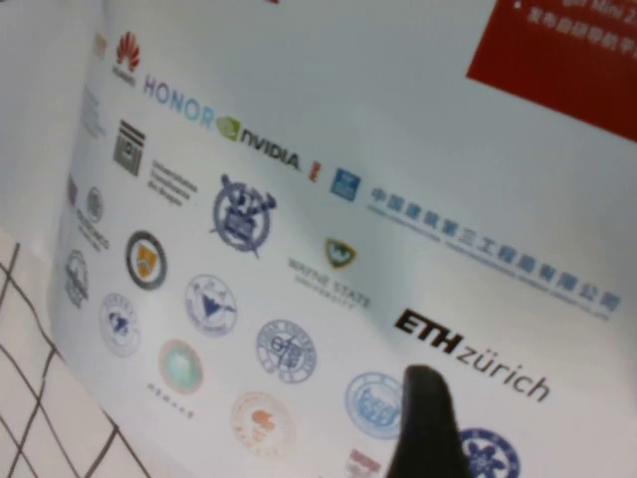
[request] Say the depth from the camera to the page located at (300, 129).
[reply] It's roughly 12.9 cm from the lens.
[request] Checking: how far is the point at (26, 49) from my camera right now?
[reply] It's roughly 23.2 cm from the lens.
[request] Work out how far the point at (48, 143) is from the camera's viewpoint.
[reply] The depth is 24.0 cm.
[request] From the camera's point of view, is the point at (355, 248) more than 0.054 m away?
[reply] yes
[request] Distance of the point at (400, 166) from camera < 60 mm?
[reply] no
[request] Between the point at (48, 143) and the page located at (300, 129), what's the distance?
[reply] They're about 15.1 cm apart.
